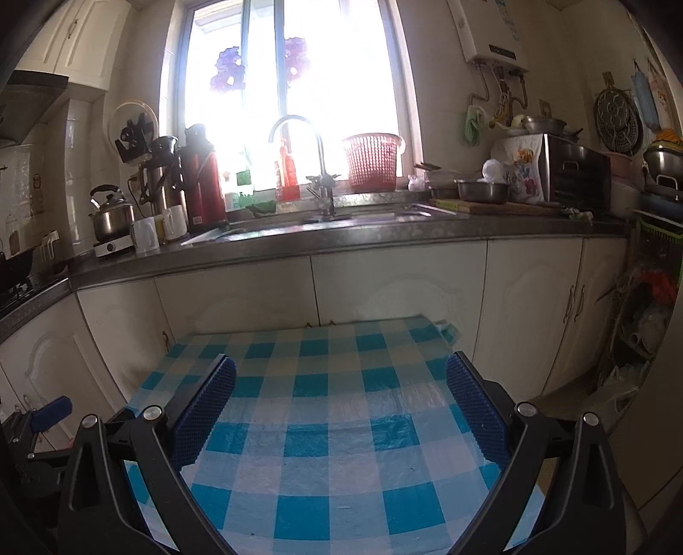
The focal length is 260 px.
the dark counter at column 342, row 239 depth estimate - 51 cm
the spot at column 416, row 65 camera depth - 80 cm
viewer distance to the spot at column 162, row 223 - 68 cm
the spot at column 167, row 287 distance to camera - 54 cm
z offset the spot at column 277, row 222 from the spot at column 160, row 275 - 38 cm
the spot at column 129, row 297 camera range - 54 cm
